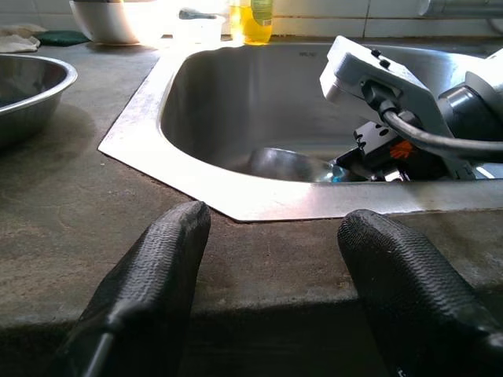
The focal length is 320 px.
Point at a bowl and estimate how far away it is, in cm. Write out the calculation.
Pixel: (121, 23)
Edges: (77, 23), (162, 21)
Size in pixels = sqrt((162 - 77)^2 + (23 - 21)^2) = 85 px
True size: about 11.6 cm
Distance from the camera = focal length * true size / size in pixels = 320 * 11.6 / 85 = 43.7 cm
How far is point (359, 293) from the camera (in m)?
0.091
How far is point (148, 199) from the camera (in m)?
0.131
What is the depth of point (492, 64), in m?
0.177
